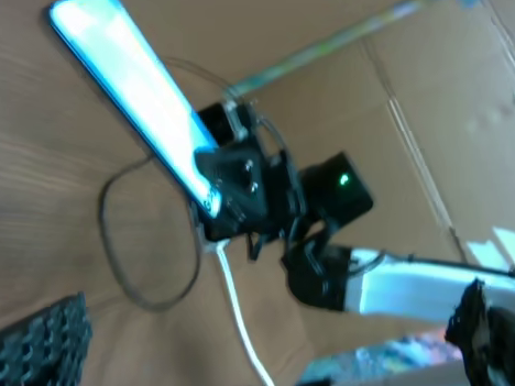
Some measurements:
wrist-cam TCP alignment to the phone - 9 centimeters to the left, 7 centimeters up
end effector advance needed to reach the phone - 14 centimeters
